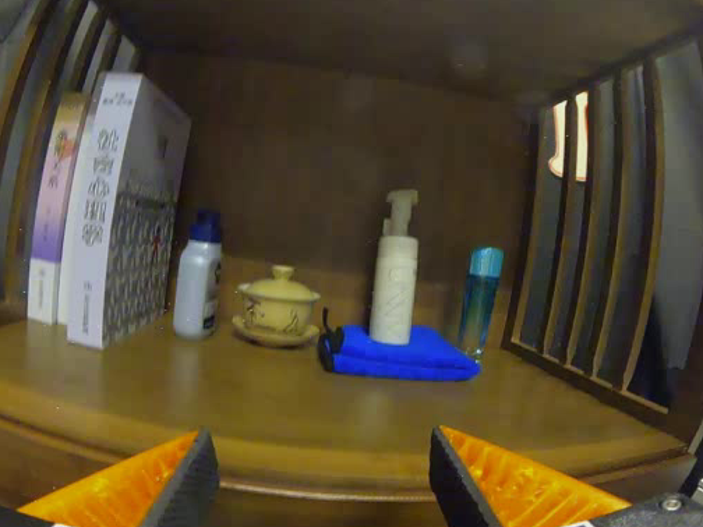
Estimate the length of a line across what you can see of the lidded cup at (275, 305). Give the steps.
Physical span ≈ 7.3 cm
Edge pixels: (237, 300), (314, 311)
Apparent span = sqrt((314 - 237)^2 + (311 - 300)^2) = 78 px
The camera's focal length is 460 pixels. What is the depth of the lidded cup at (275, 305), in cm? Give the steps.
Depth = focal length * physical span / apparent span = 460 * 7.3 / 78 = 43.1 cm
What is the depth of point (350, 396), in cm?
31.2
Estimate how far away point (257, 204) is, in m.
0.52
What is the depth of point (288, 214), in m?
0.52
